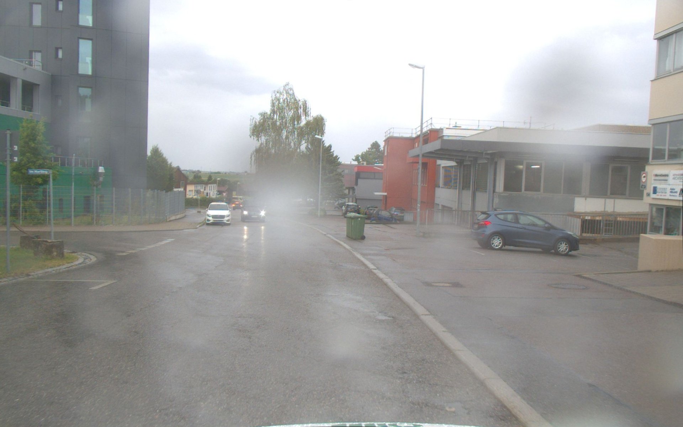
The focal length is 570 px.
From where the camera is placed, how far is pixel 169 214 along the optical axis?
43.6 metres

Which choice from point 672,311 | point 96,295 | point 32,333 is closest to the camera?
point 32,333

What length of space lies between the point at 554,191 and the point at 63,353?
33.9 meters

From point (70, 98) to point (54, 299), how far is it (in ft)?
151

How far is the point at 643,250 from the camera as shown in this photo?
14129 millimetres

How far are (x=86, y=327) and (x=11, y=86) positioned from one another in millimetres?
46307

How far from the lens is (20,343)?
636 cm

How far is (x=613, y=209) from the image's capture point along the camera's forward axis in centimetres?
3580

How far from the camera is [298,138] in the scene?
69134 millimetres

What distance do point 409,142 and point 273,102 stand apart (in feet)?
56.6

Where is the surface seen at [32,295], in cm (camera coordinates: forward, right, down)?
(977, -535, 139)

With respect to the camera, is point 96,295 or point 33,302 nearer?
point 33,302

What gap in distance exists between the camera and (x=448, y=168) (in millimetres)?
51650

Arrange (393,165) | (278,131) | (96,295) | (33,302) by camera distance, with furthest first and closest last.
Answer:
1. (393,165)
2. (278,131)
3. (96,295)
4. (33,302)

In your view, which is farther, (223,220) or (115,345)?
(223,220)

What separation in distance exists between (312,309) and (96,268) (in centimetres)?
748

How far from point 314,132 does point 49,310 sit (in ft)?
184

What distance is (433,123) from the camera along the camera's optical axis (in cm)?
5745

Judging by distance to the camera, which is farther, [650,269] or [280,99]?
[280,99]

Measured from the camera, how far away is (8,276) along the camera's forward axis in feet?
40.0

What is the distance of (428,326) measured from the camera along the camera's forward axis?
7.52 metres

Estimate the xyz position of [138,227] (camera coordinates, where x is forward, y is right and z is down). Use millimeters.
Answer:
(34209, -12432, 984)

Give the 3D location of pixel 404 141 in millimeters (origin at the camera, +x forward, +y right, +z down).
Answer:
(70284, 6994, -8027)
